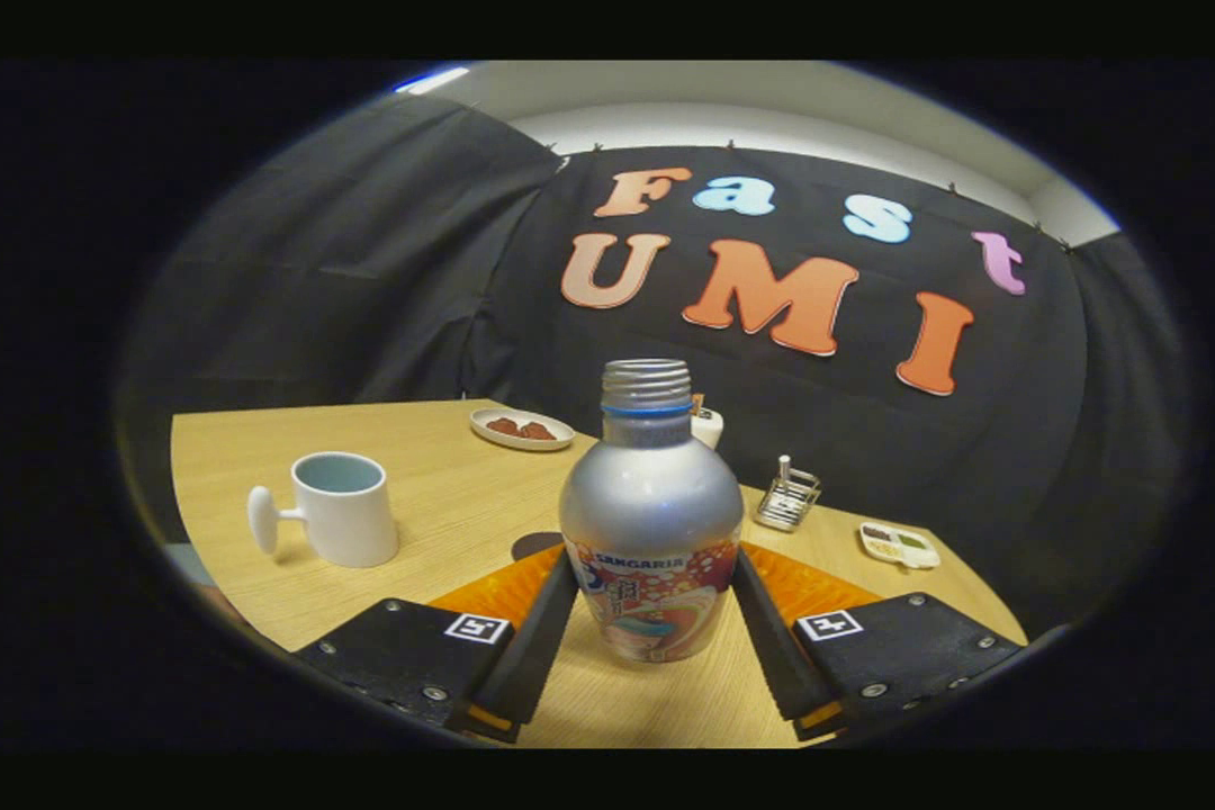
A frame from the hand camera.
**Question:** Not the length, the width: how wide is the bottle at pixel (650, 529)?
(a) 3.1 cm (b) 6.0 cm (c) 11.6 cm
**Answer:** b

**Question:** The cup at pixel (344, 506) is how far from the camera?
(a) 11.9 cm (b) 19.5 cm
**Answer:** b

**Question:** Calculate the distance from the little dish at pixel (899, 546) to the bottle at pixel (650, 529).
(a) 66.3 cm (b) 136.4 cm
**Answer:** a

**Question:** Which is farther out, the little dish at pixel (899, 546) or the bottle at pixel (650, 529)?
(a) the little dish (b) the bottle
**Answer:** a

